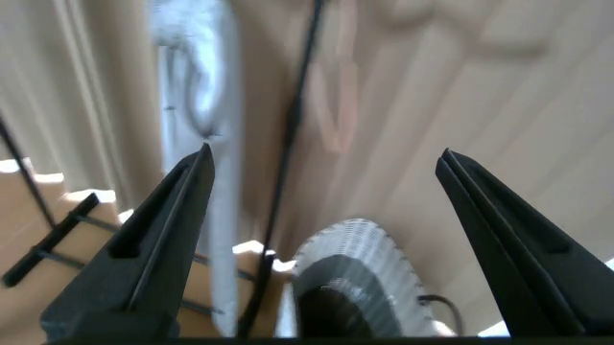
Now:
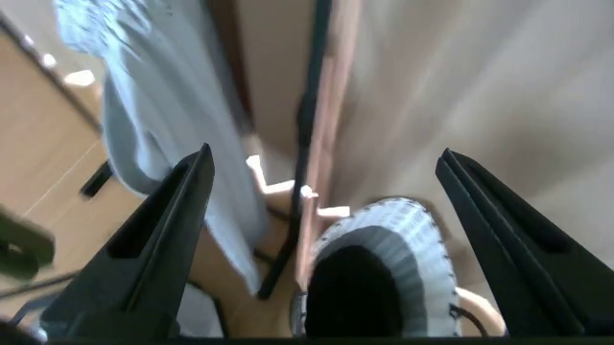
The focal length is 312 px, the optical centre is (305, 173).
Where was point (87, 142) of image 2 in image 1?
[15, 226]
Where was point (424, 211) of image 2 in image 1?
[377, 227]
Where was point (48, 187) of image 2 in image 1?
out of view
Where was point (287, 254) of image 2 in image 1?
[252, 314]
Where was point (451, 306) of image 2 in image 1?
[419, 297]
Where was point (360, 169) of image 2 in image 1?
[318, 200]
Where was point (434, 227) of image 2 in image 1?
[388, 238]
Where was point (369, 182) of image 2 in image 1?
[327, 212]
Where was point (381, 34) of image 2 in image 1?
[332, 70]
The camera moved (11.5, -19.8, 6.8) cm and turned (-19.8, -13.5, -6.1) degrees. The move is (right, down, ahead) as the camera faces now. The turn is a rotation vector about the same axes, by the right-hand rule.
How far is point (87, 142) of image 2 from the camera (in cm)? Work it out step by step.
In image 1: (15, 226)
Lens distortion: too large to triangulate
Estimated depth ~ 120.1 cm
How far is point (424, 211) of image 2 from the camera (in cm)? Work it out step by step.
In image 1: (377, 227)
Lens distortion: small
Corrected for the turn = (377, 227) rotated by (19.8, 13.5, 6.1) degrees = (460, 130)
Parallax in y = 130 - 211 = -81 px
Pixels from centre = 130 - 173 = -43 px
Depth = (focal length * move down - pixels from centre * move ahead) / parallax = (312 * (-19.8) - (-43) * 6.8) / (-81) = (-6177.6 - (-292.4)) / (-81) = -5885.2 / (-81) = 72.7 cm
